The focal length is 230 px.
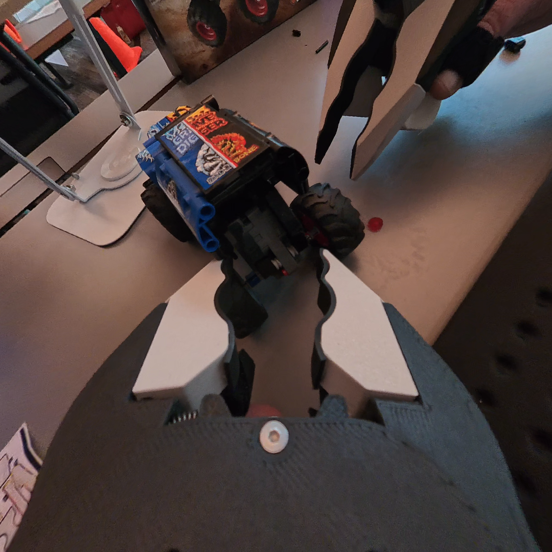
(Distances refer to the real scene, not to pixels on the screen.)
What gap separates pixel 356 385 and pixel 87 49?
1.349 feet

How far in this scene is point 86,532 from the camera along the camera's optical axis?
0.124 ft

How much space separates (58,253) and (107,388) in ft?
1.053

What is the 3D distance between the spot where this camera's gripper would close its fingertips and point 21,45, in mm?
1863

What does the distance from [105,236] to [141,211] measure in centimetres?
5.0

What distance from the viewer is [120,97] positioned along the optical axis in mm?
305

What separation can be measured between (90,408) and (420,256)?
0.196 metres

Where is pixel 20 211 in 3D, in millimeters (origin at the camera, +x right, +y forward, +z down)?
(-392, 355, -99)

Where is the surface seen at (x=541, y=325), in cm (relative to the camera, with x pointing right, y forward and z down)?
(13.7, 12.0, 2.6)

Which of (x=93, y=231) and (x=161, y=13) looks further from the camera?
(x=161, y=13)

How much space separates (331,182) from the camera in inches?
8.69

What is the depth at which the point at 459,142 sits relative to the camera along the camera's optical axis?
0.201 meters

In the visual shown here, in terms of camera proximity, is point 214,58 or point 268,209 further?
point 214,58

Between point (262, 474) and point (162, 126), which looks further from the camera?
point (162, 126)

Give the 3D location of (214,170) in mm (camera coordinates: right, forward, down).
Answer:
(-28, 104, -47)

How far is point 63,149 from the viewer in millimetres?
404

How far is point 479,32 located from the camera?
0.134 m

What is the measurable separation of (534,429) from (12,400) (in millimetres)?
379

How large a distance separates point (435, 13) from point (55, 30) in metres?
1.721

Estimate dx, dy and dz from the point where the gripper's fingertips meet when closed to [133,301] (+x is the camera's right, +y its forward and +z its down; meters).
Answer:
(-0.138, 0.072, 0.040)

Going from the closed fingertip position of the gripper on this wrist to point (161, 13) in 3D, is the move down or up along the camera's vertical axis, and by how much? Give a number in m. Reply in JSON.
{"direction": "up", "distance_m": 0.335}

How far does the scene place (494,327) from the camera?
0.126m

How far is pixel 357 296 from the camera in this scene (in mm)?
95

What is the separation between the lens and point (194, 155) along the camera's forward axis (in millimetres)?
112

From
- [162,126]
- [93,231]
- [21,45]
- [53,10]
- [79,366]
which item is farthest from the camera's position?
[53,10]

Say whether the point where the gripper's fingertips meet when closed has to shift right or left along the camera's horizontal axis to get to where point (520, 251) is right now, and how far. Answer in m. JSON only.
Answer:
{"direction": "right", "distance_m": 0.148}

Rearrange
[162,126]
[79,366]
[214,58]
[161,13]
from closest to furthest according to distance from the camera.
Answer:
1. [162,126]
2. [79,366]
3. [161,13]
4. [214,58]
